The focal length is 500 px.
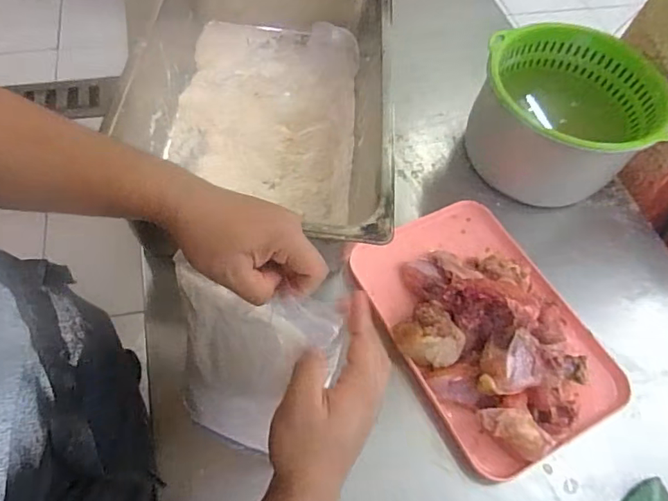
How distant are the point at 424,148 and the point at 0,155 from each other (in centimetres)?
59.0

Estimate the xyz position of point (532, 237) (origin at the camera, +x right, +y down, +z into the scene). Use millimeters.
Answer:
(266, -20, 720)

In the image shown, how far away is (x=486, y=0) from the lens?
1.044 meters

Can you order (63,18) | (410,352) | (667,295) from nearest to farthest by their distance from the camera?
(410,352), (667,295), (63,18)

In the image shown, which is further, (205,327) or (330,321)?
(205,327)

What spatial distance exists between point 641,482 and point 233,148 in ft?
2.063

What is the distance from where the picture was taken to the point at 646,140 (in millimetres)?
628

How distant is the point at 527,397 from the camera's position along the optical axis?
560 mm

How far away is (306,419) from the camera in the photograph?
1.129 ft

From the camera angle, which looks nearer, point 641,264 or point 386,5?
point 641,264

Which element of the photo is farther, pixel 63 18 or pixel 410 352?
pixel 63 18

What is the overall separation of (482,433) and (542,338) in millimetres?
126

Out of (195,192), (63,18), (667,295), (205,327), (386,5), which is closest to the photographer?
(195,192)

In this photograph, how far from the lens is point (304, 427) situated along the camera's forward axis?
0.344 meters

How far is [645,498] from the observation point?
1.855 feet

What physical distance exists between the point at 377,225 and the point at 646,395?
1.260 feet

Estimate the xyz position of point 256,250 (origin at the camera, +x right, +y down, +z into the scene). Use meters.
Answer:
(-0.056, -0.001, 0.358)

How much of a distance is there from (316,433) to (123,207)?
0.696 feet

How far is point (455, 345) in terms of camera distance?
0.587m

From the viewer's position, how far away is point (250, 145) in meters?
0.727

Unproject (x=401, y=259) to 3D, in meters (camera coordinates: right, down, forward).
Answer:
(0.084, 0.010, 0.670)

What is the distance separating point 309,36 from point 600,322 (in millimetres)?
593

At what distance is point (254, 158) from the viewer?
720 millimetres
